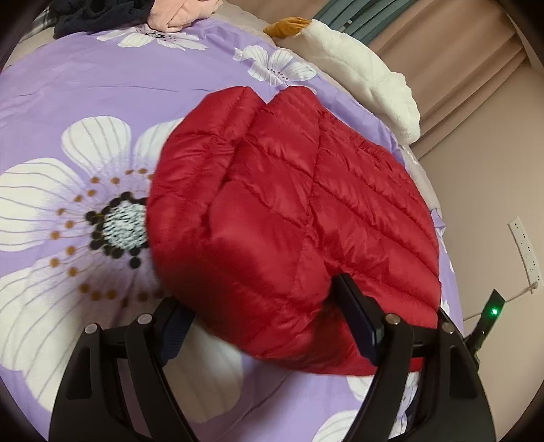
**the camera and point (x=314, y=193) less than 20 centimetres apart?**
yes

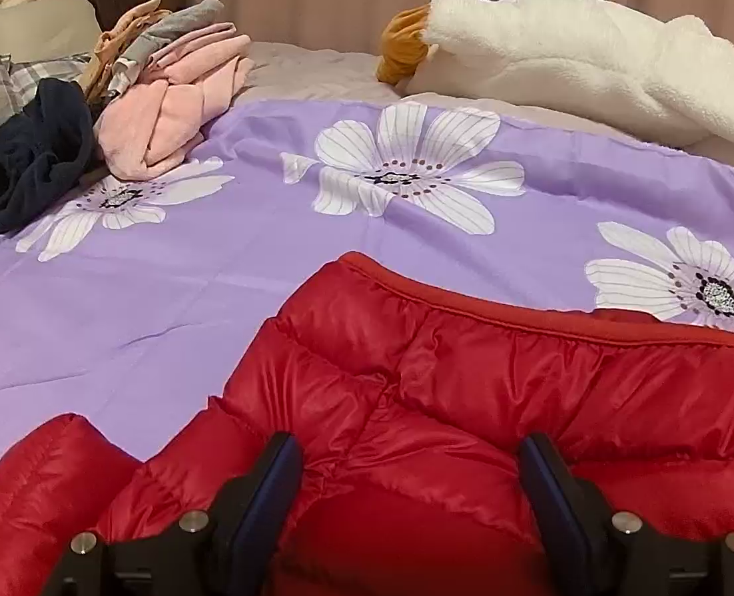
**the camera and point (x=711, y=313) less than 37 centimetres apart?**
yes

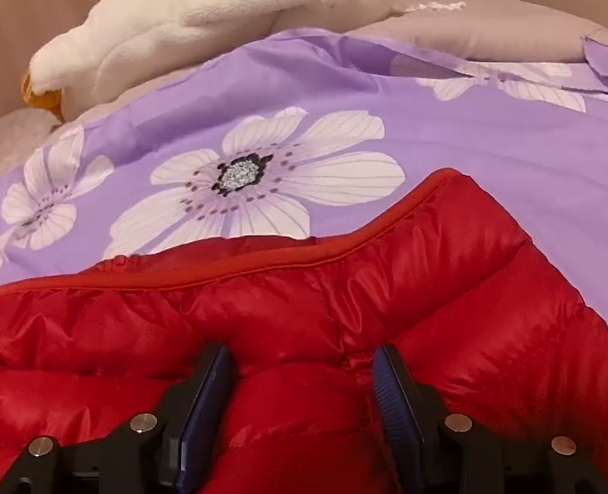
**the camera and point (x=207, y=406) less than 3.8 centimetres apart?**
no

